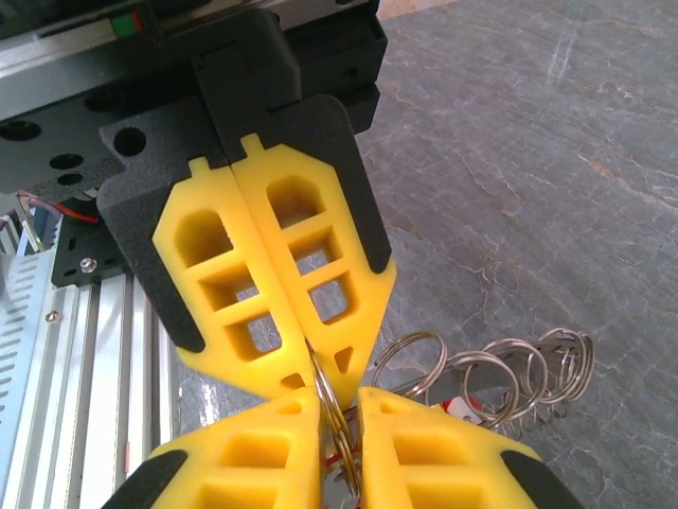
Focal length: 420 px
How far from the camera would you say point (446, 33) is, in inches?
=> 21.8 in
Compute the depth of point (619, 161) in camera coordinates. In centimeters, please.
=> 37.5 cm
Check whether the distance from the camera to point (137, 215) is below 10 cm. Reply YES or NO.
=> YES
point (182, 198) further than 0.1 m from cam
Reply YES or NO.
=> NO
